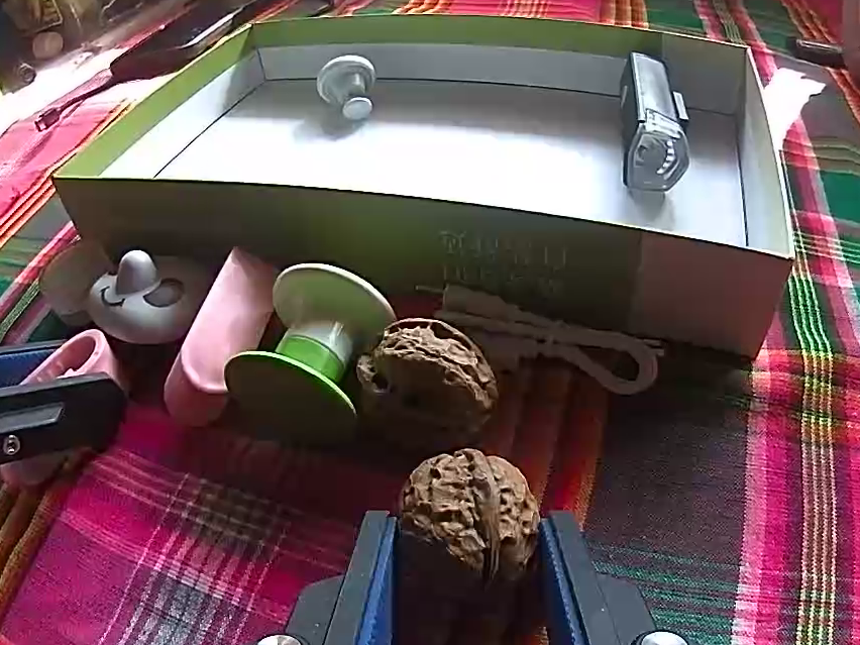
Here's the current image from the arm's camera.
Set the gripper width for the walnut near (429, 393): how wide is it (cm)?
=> 3.0
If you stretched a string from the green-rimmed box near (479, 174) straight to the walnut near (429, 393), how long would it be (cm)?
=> 11.6
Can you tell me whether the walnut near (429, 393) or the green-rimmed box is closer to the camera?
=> walnut
